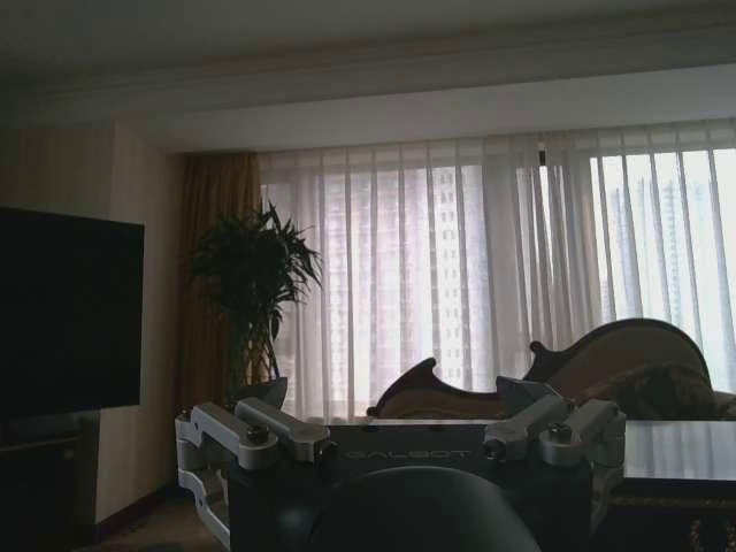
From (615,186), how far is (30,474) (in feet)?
11.38

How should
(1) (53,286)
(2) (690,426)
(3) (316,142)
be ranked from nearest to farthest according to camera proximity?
1. (2) (690,426)
2. (1) (53,286)
3. (3) (316,142)

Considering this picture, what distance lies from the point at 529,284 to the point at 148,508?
8.809ft

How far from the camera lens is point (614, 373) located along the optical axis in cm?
213.3

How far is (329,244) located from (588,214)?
170.9cm

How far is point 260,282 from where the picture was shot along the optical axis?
2.32 metres

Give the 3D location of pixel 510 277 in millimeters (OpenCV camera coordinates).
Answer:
(909, -31, 2923)

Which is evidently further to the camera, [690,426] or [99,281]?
[99,281]

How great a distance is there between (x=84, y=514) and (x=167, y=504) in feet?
1.90

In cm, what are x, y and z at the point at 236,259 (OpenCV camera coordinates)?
(-65.9, -11.5, 224.1)

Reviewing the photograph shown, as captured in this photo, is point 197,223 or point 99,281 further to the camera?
point 197,223

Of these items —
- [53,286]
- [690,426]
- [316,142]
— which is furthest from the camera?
[316,142]

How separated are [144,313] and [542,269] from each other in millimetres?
2462

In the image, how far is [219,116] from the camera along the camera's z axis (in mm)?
2403

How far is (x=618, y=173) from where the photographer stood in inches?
115.44

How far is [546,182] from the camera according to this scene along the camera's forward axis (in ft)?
9.76

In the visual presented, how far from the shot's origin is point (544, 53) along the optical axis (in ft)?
7.02

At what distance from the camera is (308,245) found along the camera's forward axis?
308.1 centimetres

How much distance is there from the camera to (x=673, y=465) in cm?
76.1

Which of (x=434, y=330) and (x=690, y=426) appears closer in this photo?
(x=690, y=426)

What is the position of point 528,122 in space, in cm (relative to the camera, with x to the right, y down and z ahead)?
(93.7, -94.4, 265.4)

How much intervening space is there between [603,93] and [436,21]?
946 millimetres

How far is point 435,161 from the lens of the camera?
305.2 cm
